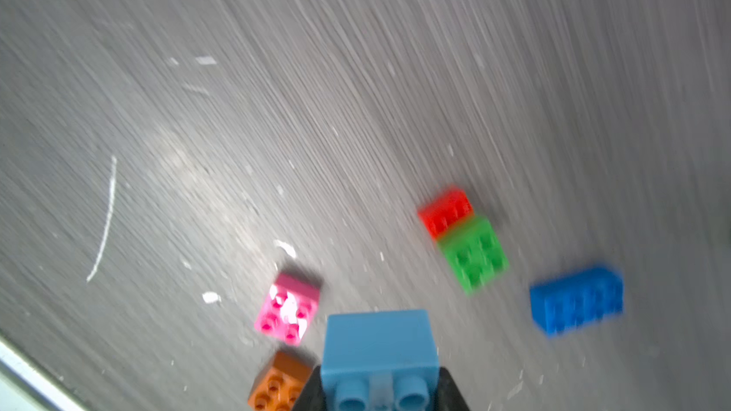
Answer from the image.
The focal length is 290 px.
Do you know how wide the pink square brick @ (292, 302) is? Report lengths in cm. 3.0cm
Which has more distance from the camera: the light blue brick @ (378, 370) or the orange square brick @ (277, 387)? The orange square brick
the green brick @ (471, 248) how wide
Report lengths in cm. 3.2cm
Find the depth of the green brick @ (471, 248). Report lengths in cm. 17.0cm
